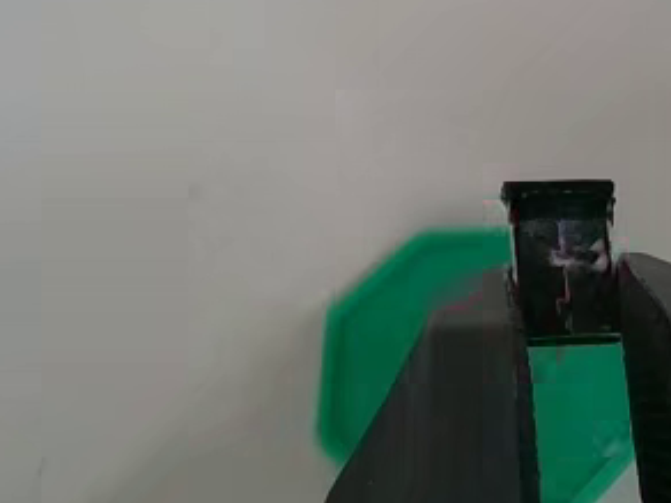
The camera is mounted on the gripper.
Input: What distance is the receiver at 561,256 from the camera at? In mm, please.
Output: 97 millimetres
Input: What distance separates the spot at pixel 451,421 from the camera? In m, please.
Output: 0.068 metres
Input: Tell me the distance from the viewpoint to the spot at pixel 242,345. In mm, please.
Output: 141 millimetres
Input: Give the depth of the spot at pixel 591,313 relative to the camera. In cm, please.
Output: 9.5 centimetres
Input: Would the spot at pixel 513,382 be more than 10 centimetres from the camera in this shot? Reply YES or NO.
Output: NO
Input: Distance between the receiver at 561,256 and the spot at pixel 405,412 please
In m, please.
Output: 0.035 metres
